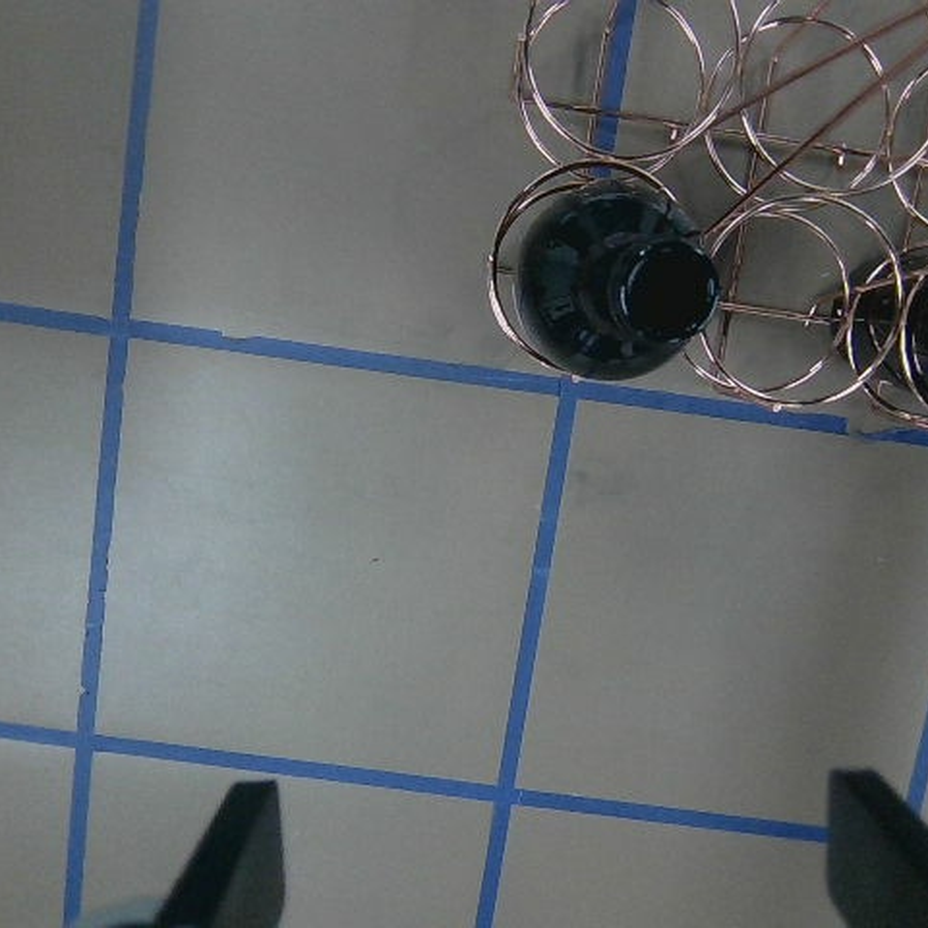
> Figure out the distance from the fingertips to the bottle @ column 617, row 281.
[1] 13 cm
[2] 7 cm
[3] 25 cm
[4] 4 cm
1
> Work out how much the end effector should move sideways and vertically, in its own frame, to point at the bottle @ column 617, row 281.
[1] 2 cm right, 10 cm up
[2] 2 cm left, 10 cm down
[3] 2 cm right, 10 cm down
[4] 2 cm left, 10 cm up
1
